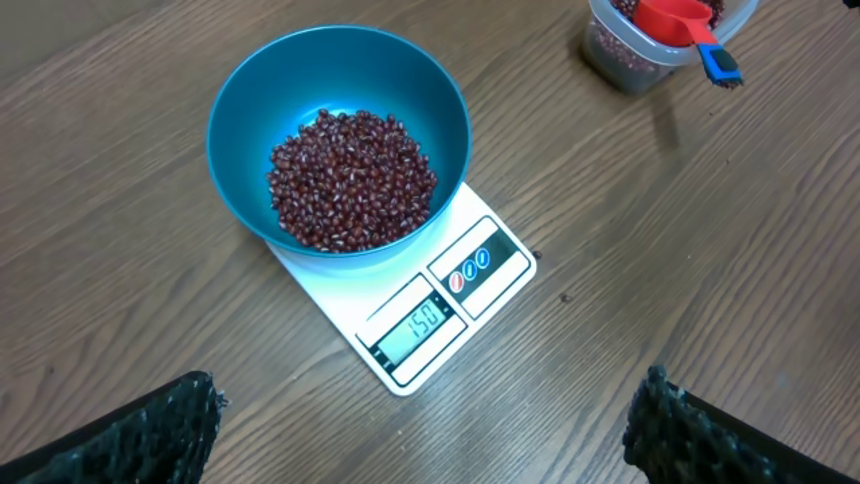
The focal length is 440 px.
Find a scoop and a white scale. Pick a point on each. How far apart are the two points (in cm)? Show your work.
Scoop: pixel (673, 20), depth ≈ 37.7 cm
White scale: pixel (407, 301), depth ≈ 32.8 cm
Offset across the image ≈ 33.0 cm
Depth offset = 37.7 − 32.8 = 4.9 cm
Straight-line distance = √(offset across the image² + depth offset²) = √(33.0² + 4.9²) = 33.4 cm
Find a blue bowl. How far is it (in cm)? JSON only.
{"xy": [339, 67], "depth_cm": 32.6}
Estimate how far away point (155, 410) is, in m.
0.08
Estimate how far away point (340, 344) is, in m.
0.33
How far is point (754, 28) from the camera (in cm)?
47.5
